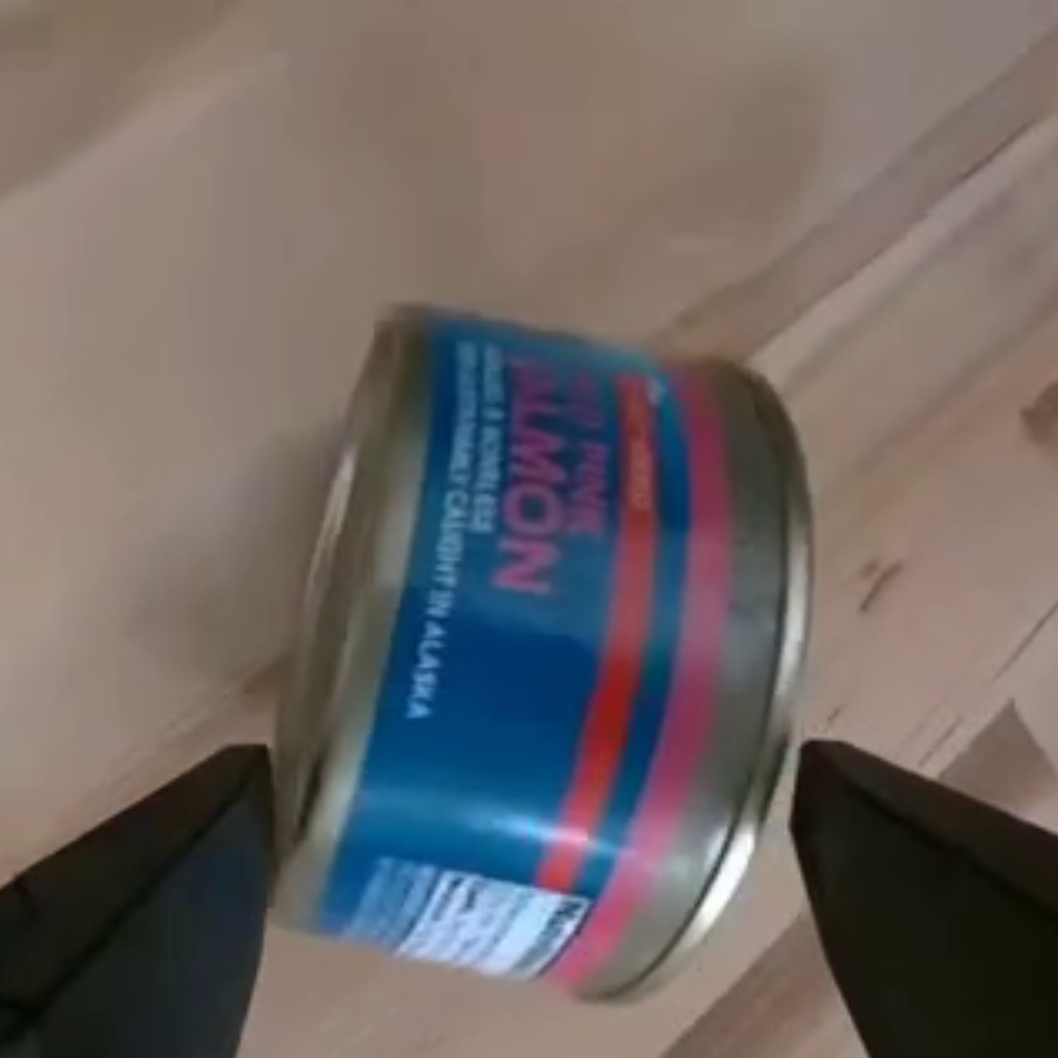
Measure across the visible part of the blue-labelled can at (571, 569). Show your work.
Actual size ~ 7.4 cm
Edge pixels: (484, 971), (620, 348)
Apparent size = sqrt((620 - 484)**2 + (971 - 348)**2) = 638 px
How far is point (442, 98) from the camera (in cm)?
19.1
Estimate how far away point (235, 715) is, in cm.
17.5
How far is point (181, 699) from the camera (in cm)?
17.2
